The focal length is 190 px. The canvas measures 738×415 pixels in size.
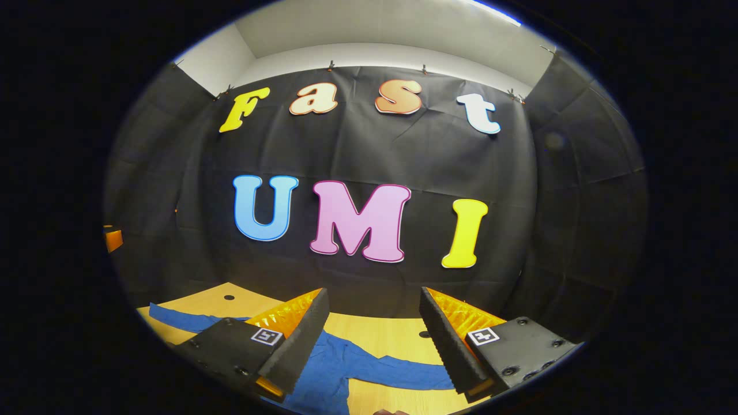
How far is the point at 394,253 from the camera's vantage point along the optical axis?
2.132 ft

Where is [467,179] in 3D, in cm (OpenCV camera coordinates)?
(37.1, -14.4, 63.1)

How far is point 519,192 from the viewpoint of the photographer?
610 mm

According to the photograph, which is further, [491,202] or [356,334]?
[491,202]

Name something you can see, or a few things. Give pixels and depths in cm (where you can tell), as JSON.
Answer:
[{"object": "garment", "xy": [331, 369]}, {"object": "worktop", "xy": [375, 334], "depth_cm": 54.3}]

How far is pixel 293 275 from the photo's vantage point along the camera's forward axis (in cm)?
68.0

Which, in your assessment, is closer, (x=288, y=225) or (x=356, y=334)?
(x=356, y=334)

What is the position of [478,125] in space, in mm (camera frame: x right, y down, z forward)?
(477, -437, 632)

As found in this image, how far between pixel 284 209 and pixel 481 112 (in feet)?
3.290

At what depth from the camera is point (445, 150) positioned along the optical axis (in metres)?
0.635

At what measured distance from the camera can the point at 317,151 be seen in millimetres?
657

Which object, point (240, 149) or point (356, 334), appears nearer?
point (356, 334)

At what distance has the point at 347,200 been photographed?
0.653 m

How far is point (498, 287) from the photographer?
63.0 centimetres

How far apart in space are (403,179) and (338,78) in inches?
25.88

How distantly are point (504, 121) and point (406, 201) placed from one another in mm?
689

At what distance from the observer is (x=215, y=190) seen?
2.203 ft

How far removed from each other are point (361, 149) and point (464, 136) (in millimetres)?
431
